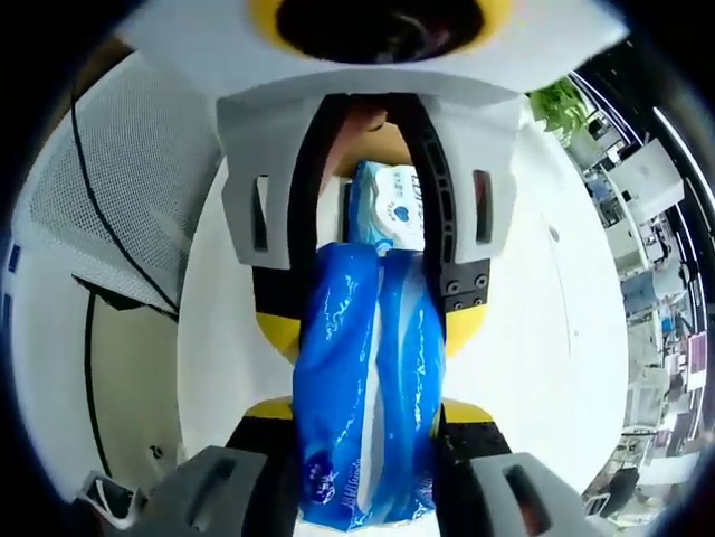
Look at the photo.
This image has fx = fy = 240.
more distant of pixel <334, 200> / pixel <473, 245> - Pixel <334, 200>
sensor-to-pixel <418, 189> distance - 202 mm
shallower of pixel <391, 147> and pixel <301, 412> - Pixel <301, 412>
